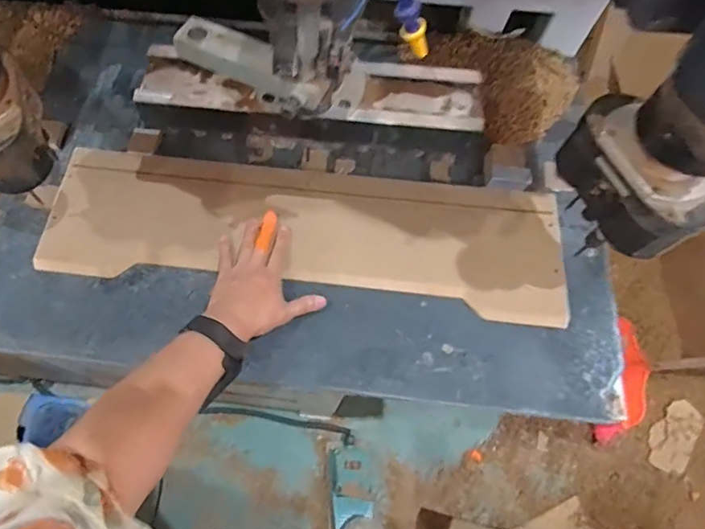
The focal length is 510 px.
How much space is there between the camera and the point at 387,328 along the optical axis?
627 mm

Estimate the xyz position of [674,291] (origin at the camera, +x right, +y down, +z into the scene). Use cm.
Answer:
(91.4, 7.2, 157.0)

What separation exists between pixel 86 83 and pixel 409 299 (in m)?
0.581

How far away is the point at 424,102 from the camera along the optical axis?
523 millimetres

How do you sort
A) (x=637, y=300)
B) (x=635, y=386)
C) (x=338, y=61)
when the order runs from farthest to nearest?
(x=637, y=300) → (x=635, y=386) → (x=338, y=61)

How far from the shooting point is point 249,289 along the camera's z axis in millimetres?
580

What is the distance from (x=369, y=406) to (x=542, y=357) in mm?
788

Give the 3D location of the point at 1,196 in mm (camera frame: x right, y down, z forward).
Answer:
(-471, -91, 634)

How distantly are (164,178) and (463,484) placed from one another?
42.93 inches

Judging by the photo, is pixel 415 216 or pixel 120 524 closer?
pixel 120 524

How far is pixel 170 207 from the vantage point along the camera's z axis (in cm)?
64.2

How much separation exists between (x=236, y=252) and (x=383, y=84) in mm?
262

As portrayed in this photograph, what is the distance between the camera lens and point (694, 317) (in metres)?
1.531

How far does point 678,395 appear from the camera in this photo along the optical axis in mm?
1459

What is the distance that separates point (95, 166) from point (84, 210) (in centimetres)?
6.7

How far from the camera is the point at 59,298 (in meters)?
0.594

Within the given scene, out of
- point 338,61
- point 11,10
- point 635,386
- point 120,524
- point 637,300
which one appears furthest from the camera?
point 637,300

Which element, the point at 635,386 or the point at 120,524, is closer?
the point at 120,524

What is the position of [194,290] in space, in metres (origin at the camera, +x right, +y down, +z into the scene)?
(-0.197, 0.032, 0.616)

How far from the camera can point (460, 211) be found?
0.671m

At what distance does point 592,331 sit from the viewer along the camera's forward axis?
65.4 cm

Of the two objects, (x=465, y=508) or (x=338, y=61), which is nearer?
(x=338, y=61)

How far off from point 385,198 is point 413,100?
0.173m
